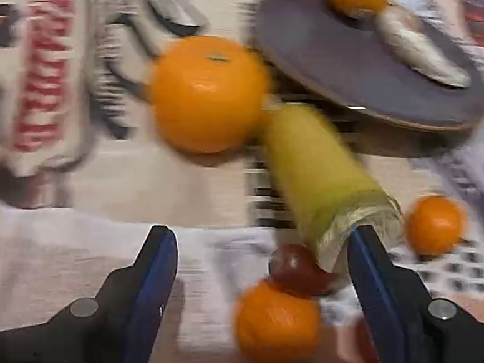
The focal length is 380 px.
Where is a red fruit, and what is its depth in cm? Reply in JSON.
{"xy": [294, 270], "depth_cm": 14.7}
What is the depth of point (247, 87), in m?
0.191
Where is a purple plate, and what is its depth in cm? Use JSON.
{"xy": [335, 56], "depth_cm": 27.5}
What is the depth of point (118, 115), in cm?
21.5
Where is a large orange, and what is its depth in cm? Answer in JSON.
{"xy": [207, 93], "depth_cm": 18.2}
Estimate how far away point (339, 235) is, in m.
0.141
